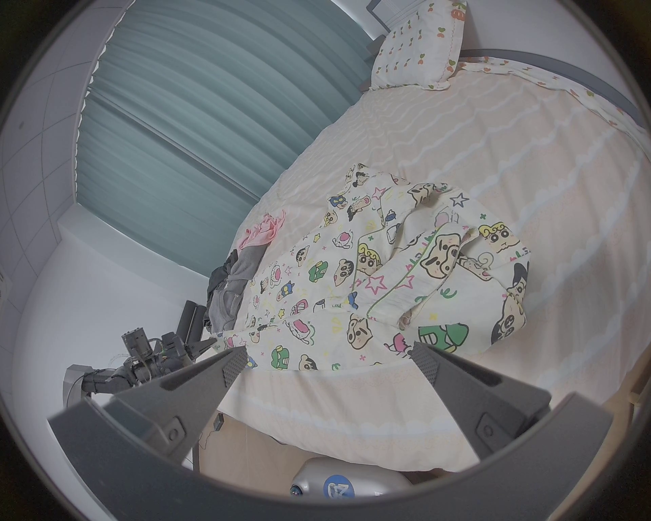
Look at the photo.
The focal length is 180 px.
1. Point x=479, y=237 and point x=271, y=204: which is further from the camera?
point x=271, y=204
2. From point x=271, y=204, how far is point x=478, y=198 (inches)? Number only.
39.5
3. Which is the far one, point x=398, y=283 or point x=268, y=140?
point x=268, y=140
4. I'd like the distance from the camera to point x=377, y=332. Measure in inches. Number only.
7.1
5. How far from the camera would you say point x=396, y=299 is (inches)? Number only.
6.9
6. How far does point x=479, y=237 sit from point x=377, y=332 (inches)? Number only.
6.3
7. Could you work out the distance between point x=398, y=283 and point x=396, y=299 (inches)? Number only.
0.8
8. Determine whether point x=478, y=198 is positioned at a distance of less than 20 in from the camera. Yes or no?
yes
